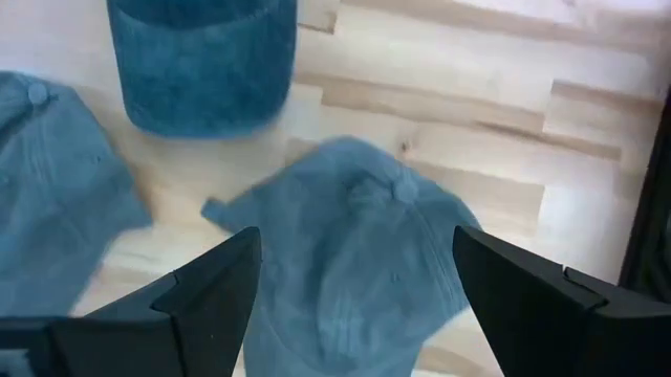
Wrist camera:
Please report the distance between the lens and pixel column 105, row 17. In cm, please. 27.9 cm.
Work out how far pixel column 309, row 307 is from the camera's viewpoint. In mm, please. 245 mm.
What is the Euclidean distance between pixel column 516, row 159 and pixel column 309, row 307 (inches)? 8.3 in.
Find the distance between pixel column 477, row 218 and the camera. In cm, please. 29.6 cm.
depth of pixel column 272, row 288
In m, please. 0.253 m.
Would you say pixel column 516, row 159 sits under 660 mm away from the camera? Yes.
